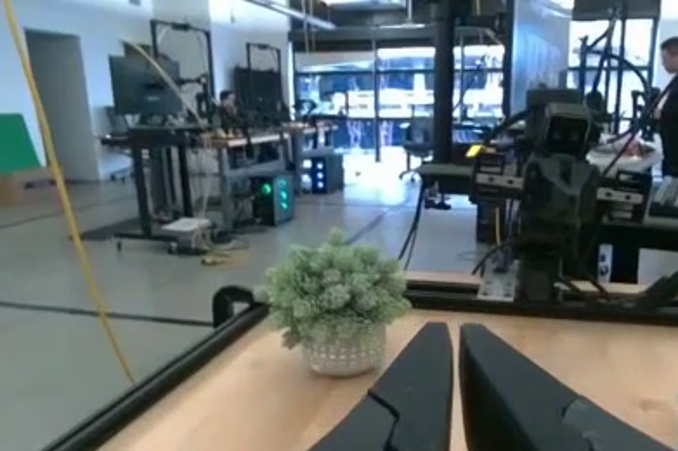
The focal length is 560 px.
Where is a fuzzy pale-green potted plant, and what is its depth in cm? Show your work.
Pixel: (330, 292)
Edge pixels: (273, 268), (384, 333)
Size in the image = √((384 - 273)² + (333 - 268)²) = 129 px
Actual size ≈ 13.0 cm
Depth = focal length · actual size / size in the image = 560 · 13.0 / 129 = 56.4 cm
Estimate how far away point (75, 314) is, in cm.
303.9
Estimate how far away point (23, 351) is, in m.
2.581
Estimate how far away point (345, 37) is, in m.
5.446
